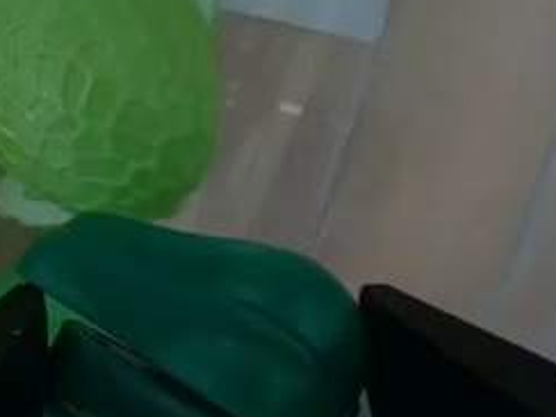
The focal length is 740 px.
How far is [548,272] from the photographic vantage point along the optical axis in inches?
8.56

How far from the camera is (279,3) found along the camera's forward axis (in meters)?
0.172

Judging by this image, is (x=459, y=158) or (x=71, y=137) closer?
(x=71, y=137)

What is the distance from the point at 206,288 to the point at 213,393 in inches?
0.51

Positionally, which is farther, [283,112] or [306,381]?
[283,112]

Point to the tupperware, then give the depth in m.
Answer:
(477,55), 0.190 m

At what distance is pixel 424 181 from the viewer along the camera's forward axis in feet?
0.649

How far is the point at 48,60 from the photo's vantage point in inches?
4.55

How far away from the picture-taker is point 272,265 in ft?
0.318

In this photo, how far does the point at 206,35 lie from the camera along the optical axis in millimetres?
130

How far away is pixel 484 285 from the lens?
21.4 centimetres

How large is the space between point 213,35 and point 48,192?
4.1 cm

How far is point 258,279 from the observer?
0.094 m

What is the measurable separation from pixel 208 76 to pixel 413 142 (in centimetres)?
7.8

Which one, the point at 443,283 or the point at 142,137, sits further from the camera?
the point at 443,283

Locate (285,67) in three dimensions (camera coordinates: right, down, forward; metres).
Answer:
(0.001, -0.033, 0.178)

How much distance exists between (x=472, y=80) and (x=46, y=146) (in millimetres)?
114

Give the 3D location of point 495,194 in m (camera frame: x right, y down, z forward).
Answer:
(0.055, -0.004, 0.205)
